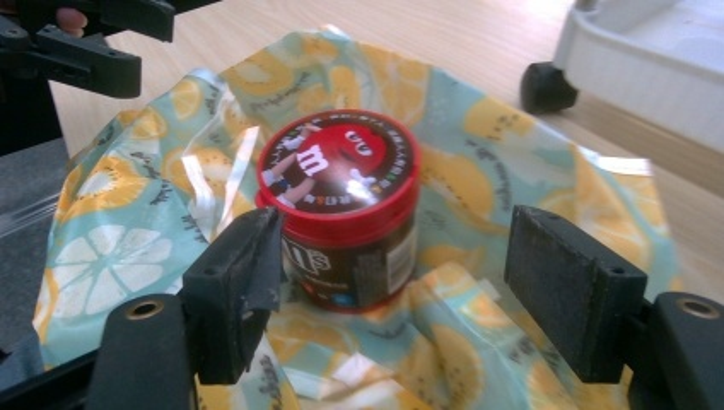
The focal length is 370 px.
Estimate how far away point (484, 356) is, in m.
0.128
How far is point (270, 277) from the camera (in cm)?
8.7
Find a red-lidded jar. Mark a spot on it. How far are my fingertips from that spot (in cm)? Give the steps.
Where the fingertips would meet: at (390, 226), depth ≈ 11.2 cm
Red-lidded jar: at (338, 169), depth ≈ 13.6 cm
Forward = object depth − fingertip depth = 13.6 − 11.2 = 2.4 cm
Right of the fingertips ≈ -1.7 cm
Down from the fingertips ≈ -1.9 cm
Total distance = √(forward² + right² + down²) = √(2.4² + (-1.7)² + (-1.9)²) = 3.5 cm
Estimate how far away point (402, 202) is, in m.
0.133
